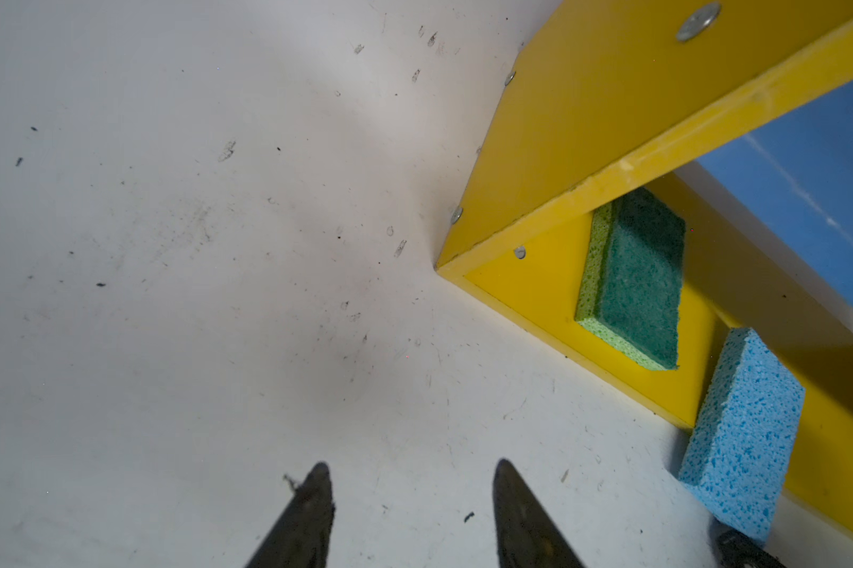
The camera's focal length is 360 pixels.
Is the pixel column number of the green sponge @ (630, 291) lower than that of the image's centre column?
No
With pixel rows counted downward from the top edge, which has the smaller row number, the green sponge @ (630, 291) or the blue sponge @ (733, 471)?
The green sponge
In a top-to-bottom list of what's in the photo, would the green sponge @ (630, 291) be placed after the blue sponge @ (733, 471)?
No
